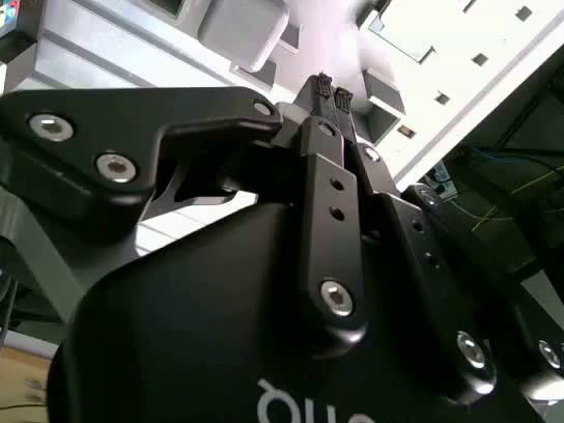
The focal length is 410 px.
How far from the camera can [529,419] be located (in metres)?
0.08

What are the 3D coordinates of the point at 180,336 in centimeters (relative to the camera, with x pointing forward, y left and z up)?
(6.1, 1.5, -1.8)

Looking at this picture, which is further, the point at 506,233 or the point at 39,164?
the point at 506,233

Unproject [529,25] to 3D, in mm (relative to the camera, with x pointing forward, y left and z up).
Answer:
(286, -178, 134)

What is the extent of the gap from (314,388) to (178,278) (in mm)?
28

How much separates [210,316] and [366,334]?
0.03 meters

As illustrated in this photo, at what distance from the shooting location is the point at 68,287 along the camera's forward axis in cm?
6.8

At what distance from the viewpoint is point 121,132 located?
8.1 centimetres

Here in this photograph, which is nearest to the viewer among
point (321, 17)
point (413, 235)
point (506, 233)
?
point (413, 235)

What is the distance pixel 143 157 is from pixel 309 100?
0.309 feet

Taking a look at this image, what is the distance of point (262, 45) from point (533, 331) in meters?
0.13

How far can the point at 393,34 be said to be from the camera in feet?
0.91

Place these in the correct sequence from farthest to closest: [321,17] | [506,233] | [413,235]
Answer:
[506,233], [321,17], [413,235]

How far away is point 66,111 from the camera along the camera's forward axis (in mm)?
78

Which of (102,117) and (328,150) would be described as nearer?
(102,117)

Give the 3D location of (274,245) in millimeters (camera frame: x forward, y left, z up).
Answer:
(85, 2, -7)

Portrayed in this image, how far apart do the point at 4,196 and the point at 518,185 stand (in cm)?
153.8

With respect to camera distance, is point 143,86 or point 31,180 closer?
point 31,180

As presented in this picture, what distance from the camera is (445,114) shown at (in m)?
0.34

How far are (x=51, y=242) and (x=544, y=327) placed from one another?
0.11 meters

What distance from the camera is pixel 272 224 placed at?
0.293ft

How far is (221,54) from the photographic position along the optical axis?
0.536ft

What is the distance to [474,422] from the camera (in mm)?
75
